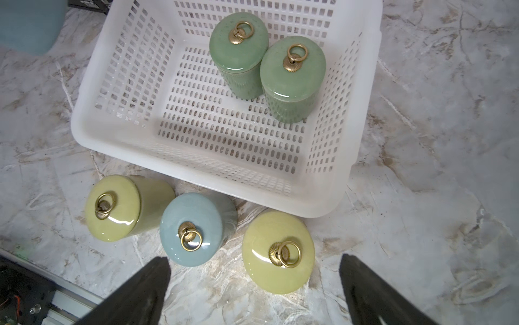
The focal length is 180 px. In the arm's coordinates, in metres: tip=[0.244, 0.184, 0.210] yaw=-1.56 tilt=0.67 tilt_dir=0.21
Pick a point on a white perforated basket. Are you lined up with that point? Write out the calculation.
White perforated basket: at (83, 119)
Spot straight below the gripper: (271, 232)
Error right in the picture ≈ -0.241 m
Error up in the picture ≈ 0.127 m
Picture right, in the arm's axes = (cos(yaw), sin(yaw)) = (cos(-1.56), sin(-1.56)) = (0.011, -1.000)
Picture up, in the arm's axes = (-sin(yaw), cos(yaw)) = (1.000, 0.011)
Move = error right × picture right + error up × picture up = -0.241 × (0.011, -1.000) + 0.127 × (1.000, 0.011) = (0.124, 0.242) m
New position = tip + move = (0.244, 0.184) + (0.124, 0.242) = (0.368, 0.426) m
Distance to move = √(0.124² + 0.242²) = 0.272 m
Lined up (within 0.02 m)? 0.272 ≥ 0.02, so no
